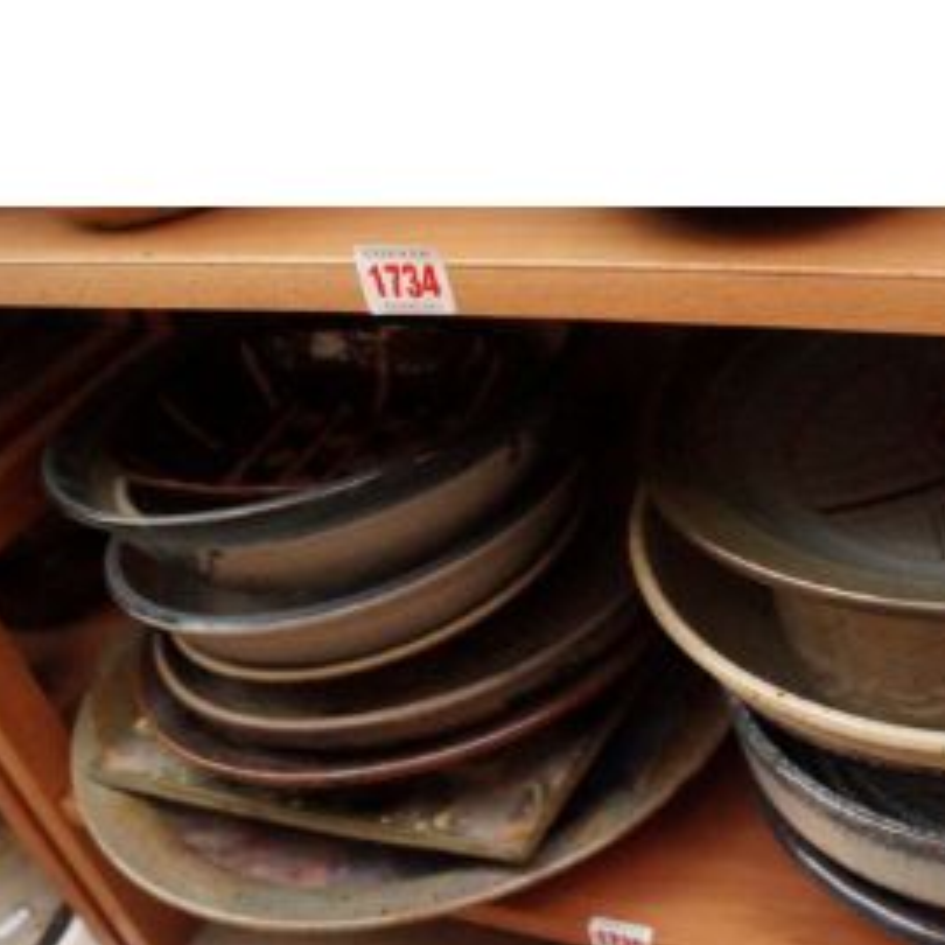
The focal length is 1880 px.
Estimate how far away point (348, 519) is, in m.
0.864
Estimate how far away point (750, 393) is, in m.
0.909
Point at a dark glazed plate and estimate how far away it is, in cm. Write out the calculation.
Location: (379, 873)
Edges: (134, 880), (722, 740)
Apparent size = √((722 − 134)² + (880 − 740)²) = 604 px
Physical size ≈ 31.6 cm
Distance = focal length × physical size ÷ apparent size = 1880 × 31.6 ÷ 604 = 98.4 cm
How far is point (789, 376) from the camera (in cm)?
91.8
